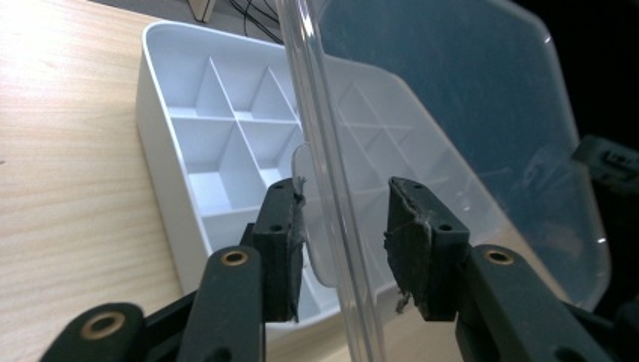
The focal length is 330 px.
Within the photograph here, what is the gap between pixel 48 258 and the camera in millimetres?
186

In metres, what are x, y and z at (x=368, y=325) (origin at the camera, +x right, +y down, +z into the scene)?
(0.013, 0.038, 0.087)

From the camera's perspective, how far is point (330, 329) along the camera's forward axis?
25.4 centimetres

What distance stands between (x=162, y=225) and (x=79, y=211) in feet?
0.164

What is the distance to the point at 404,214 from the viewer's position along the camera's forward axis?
0.290 feet

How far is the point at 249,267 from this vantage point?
6.6 centimetres

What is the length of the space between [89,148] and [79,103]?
0.148ft

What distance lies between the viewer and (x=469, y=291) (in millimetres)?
68

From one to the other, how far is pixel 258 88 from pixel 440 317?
0.296 meters

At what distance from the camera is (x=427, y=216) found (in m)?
0.079

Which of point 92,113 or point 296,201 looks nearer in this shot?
point 296,201

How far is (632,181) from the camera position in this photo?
28.1 centimetres

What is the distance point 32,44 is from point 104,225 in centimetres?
17.2

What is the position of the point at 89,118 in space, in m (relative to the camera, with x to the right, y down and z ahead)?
(-0.177, -0.048, 0.250)

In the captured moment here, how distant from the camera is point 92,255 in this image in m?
0.199

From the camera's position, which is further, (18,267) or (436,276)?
(18,267)

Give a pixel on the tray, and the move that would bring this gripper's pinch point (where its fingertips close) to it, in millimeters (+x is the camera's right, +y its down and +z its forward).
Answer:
(219, 151), offset (-93, -32, 158)

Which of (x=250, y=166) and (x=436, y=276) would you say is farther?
(x=250, y=166)
